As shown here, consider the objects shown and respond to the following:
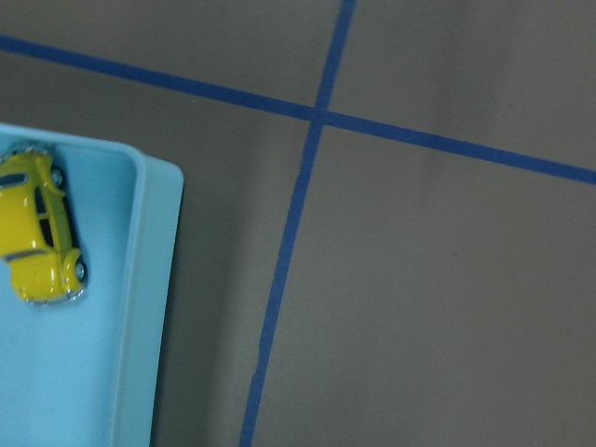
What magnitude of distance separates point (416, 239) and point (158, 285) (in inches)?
7.56

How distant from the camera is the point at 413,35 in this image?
1.026ft

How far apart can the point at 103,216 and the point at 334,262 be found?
0.595ft

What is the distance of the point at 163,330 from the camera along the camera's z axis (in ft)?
1.113

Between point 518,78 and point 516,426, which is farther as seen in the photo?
point 516,426

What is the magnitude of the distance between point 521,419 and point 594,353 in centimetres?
7.7

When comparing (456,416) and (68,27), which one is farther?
(456,416)

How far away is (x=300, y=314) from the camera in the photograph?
1.100 feet

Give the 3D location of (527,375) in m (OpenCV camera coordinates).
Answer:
(0.180, 0.121, 0.337)

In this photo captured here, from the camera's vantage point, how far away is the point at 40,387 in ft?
1.123

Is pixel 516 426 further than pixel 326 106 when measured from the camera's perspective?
Yes

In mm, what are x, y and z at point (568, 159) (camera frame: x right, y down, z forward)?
(202, -47, 320)

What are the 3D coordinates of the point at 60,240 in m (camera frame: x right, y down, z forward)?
(-0.176, 0.014, 0.318)

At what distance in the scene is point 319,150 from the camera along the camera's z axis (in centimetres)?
32.3

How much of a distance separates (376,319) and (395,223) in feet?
0.250

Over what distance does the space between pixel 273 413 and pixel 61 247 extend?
0.207 meters

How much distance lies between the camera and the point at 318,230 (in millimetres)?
328

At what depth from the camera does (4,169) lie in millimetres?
305

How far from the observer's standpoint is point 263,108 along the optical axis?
1.051 ft

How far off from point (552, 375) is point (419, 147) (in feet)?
0.683

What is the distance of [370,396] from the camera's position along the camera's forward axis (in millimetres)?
341
